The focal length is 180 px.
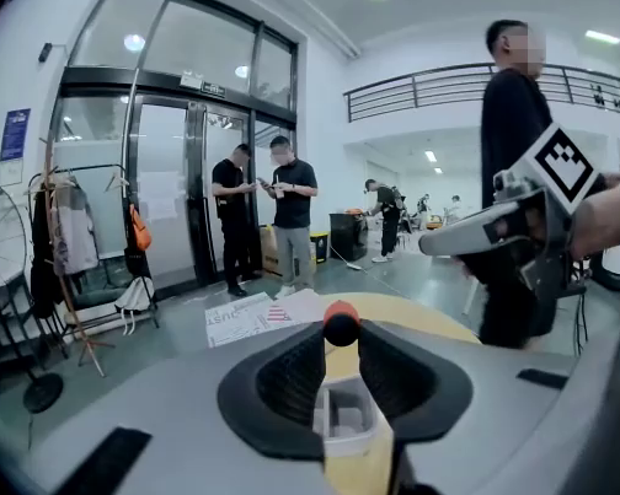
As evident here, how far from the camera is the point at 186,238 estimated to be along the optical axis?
83.78 inches

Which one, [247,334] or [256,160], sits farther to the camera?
[256,160]

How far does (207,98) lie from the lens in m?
1.873

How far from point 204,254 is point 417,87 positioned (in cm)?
462.4

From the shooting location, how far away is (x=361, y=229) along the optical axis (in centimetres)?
325.4

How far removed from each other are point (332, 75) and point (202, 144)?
126.91 inches

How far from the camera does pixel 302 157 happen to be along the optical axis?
9.930 feet

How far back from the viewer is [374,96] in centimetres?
309.2

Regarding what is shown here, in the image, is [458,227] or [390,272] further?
[390,272]

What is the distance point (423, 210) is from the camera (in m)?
5.128

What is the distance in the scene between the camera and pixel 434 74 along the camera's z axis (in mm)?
2101

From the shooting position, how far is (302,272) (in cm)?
198.9

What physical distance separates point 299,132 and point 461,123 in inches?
113.03

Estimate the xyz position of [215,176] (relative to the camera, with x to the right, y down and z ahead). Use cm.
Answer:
(-102.1, -74.0, 183.1)

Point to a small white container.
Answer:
[346, 414]

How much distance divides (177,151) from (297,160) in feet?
4.946

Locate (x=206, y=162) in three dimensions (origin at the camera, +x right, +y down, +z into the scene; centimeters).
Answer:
(-135.3, -104.8, 212.1)
